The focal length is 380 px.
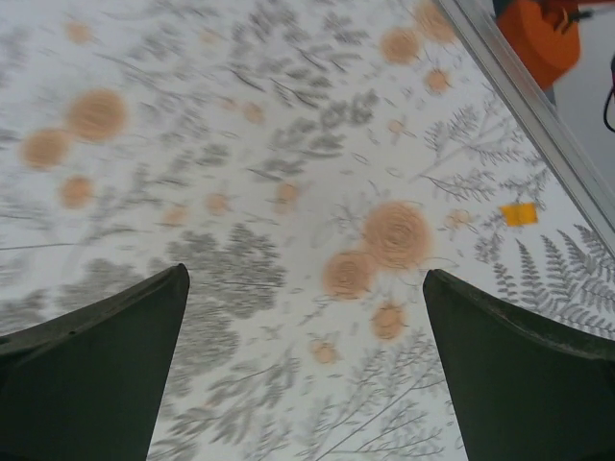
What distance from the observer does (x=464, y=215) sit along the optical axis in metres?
0.255

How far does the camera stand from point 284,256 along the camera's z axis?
24.5cm

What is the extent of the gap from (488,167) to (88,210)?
0.272 m

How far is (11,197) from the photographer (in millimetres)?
245

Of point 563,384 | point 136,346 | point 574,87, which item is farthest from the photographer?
point 574,87

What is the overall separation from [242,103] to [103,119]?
9.6 cm

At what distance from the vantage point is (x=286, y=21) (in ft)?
0.912

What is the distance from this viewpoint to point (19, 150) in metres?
0.251

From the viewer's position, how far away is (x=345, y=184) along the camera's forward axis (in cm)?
25.6

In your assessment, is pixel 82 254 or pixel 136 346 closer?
pixel 136 346

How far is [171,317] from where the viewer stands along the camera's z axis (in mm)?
132

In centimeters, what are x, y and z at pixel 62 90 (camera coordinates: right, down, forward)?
(-17.2, -9.6, 26.0)

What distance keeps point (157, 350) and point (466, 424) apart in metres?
0.097

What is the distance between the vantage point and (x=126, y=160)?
253 mm

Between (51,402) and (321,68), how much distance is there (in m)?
0.256

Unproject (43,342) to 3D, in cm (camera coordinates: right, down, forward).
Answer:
(-5.3, 2.3, 7.5)

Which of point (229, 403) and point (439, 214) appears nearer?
point (229, 403)

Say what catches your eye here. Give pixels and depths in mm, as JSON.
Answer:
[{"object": "aluminium frame rail", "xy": [524, 107], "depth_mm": 279}, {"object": "small orange tag", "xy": [519, 213], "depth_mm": 257}]
